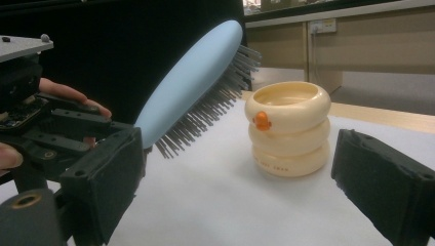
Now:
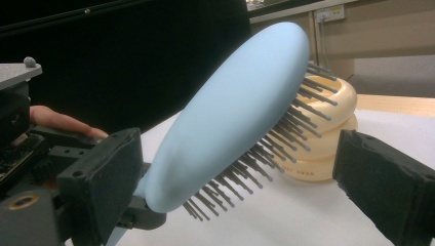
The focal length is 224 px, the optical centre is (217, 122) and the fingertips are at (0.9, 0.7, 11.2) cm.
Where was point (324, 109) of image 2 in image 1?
[299, 111]
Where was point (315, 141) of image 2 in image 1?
[290, 140]
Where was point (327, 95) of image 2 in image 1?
[303, 100]
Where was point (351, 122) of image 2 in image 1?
[325, 126]
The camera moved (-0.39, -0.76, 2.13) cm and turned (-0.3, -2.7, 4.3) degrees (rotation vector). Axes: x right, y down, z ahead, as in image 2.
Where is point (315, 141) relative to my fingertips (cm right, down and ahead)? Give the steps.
In image 1: (290, 140)
Lens distortion: small
Corrected for the turn = (290, 140) rotated by (0.3, 2.7, -4.3) degrees = (303, 133)
Parallax in x = 303 − 315 = -12 px
Pixels from centre = 303 − 217 = 86 px
Depth = (focal length × move right − pixels from centre × move ahead) ÷ parallax = (224 × (-0.39) − 86 × 2.13) ÷ (-12) = (-87.36 − 183.18) ÷ (-12) = -270.54 ÷ (-12) = 22.5 cm
Right of the camera = (x − centre x) × depth ÷ focal length = (315 − 217) × 22.5 ÷ 224 = 9.8 cm
Down from the camera = (y − centre y) × depth ÷ focal length = (141 − 122) × 22.5 ÷ 224 = 1.9 cm
From the fingertips = (right, down, depth) − fingertips = (9.8, 1.9, 22.5) − (0.9, 0.7, 11.2) = (8.9, 1.2, 11.3) cm
Between the fingers? no
